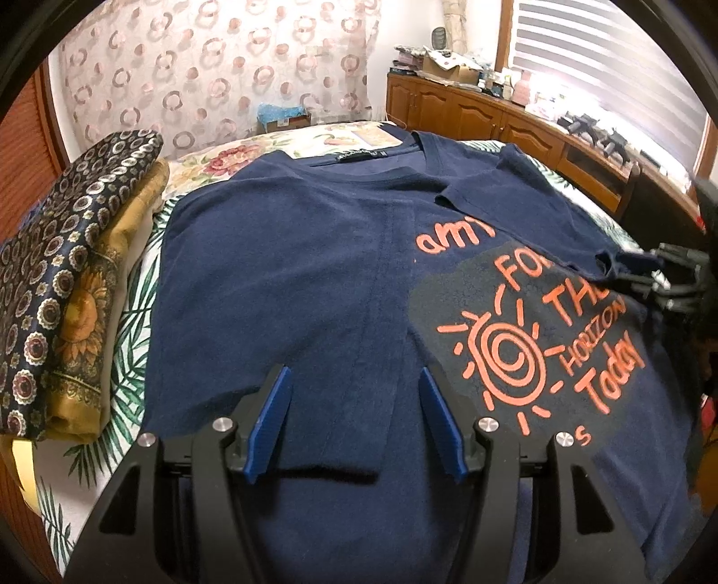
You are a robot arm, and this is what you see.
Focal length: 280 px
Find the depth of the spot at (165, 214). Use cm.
Approximately 22.5 cm

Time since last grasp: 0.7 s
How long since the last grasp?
It has been 0.7 s since the last grasp.

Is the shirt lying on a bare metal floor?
No, it isn't.

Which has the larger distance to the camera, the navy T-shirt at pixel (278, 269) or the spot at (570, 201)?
The spot at (570, 201)

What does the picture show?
A gripper's view of a partly folded navy T-shirt with an orange sun design, lying on a leaf-patterned surface beside some folded fabrics.

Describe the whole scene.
A navy T-shirt with orange lettering and a spiral sun is partly folded on a leaf-patterned cloth, with black and blue gripper fingers in front of it. Folded patterned fabrics stand on the left, and another gripper is at the right edge. Behind are a patterned curtain, a cluttered wooden cabinet and a window with striped blinds.

